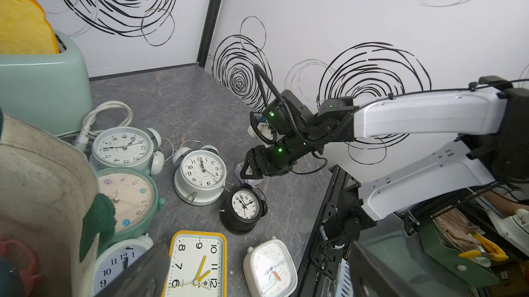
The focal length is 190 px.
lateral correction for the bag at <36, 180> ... left
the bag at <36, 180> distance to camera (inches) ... 8.6
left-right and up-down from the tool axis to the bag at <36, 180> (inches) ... left by 9.9, down by 1.9
